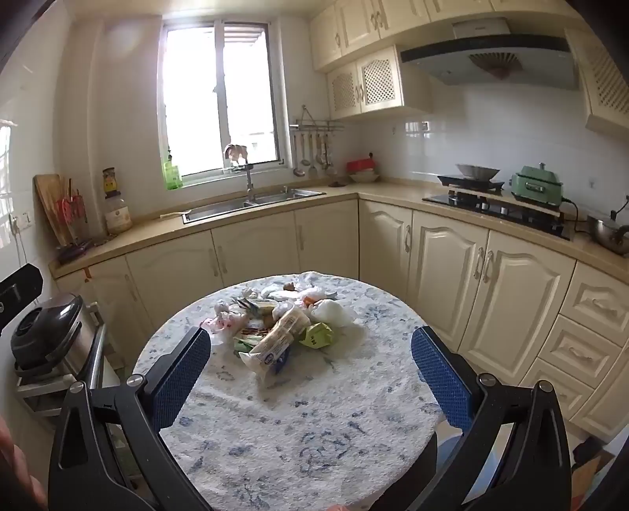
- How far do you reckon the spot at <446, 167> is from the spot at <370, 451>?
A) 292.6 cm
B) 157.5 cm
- B
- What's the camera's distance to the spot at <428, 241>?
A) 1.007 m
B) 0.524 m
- A
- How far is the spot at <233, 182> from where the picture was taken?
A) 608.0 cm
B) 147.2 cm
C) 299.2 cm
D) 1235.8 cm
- B
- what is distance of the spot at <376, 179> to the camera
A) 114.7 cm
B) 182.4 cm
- B
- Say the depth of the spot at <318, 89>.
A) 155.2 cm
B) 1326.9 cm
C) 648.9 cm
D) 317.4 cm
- A
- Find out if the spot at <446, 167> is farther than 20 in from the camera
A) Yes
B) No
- A
